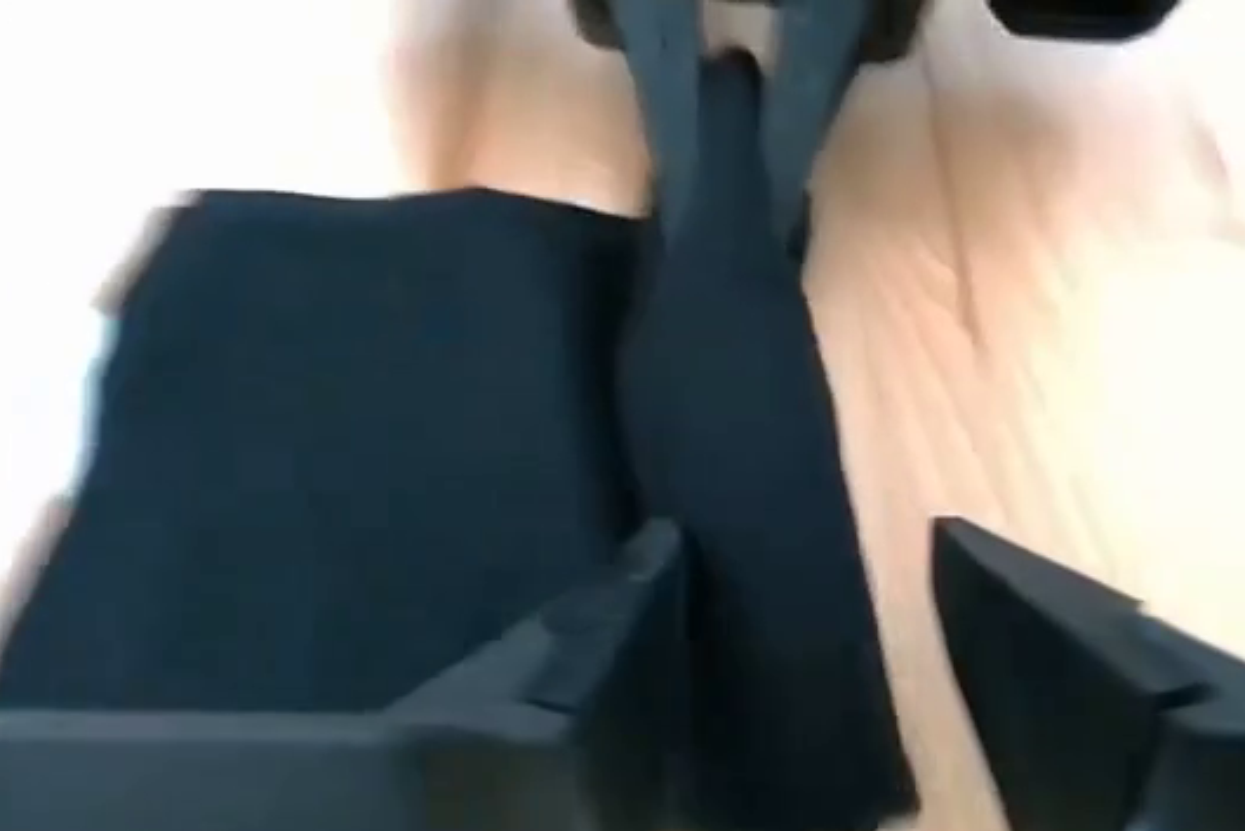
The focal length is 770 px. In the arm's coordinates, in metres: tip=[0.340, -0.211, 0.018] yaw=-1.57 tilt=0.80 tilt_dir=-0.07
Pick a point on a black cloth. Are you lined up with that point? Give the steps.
Black cloth: pixel (799, 778)
Where the gripper would land if it went straight down: (778, 613)
Offset right in the picture ≈ 0.004 m
Offset up in the picture ≈ -0.027 m
Picture right, in the arm's axes = (cos(yaw), sin(yaw)) = (cos(-1.57), sin(-1.57)) = (0.001, -1.000)
Picture up, in the arm's axes = (-sin(yaw), cos(yaw)) = (1.000, 0.001)
Move = offset right * picture right + offset up * picture up = 0.004 * (0.001, -1.000) + (-0.027) * (1.000, 0.001) = (-0.027, -0.004) m
Goal = tip + move = (0.340, -0.211) + (-0.027, -0.004) = (0.313, -0.215) m
Distance to move = sqrt((-0.027)^2 + (-0.004)^2) = 0.027 m
Lined up (within 0.02 m)? 0.027 >= 0.02, so no
